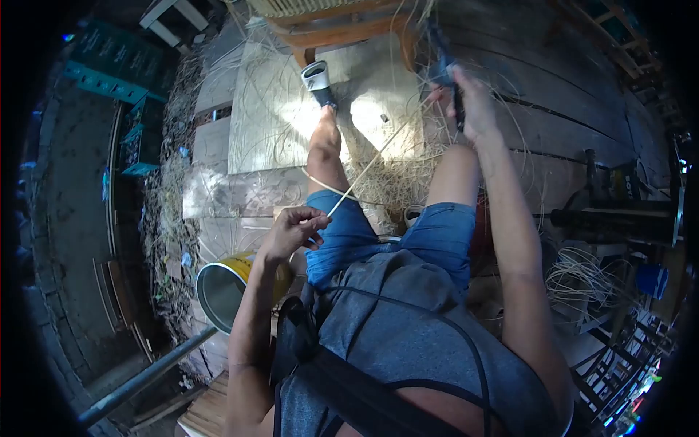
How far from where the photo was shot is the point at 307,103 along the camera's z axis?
0.90 metres

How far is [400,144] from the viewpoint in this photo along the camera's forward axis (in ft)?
2.84

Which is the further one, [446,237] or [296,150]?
[296,150]

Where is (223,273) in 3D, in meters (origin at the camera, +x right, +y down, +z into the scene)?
(-0.551, 0.220, 0.772)

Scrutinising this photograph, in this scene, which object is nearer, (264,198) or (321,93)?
(321,93)

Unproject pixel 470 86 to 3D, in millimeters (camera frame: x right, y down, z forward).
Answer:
(164, -195, 255)

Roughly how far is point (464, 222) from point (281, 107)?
917 mm

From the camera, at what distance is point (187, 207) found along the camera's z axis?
101.7 centimetres

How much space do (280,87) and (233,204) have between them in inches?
24.46

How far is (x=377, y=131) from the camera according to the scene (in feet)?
2.88

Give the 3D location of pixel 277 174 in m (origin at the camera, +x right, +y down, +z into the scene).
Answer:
(-0.361, -0.199, 0.942)

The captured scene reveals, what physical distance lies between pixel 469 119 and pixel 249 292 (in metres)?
0.45

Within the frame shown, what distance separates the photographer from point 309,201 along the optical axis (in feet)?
1.77

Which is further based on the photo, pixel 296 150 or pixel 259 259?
pixel 296 150

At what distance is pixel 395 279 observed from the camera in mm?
363

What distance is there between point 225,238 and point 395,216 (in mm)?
839

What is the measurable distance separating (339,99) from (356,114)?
0.351 ft

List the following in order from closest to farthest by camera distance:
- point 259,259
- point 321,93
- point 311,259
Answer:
point 259,259
point 311,259
point 321,93

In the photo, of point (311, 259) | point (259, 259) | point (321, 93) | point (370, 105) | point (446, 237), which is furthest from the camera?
point (370, 105)

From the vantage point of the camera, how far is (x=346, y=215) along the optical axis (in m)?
0.53

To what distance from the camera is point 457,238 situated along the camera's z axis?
0.47 metres

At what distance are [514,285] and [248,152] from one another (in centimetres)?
110.7

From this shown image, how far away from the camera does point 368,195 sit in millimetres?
885
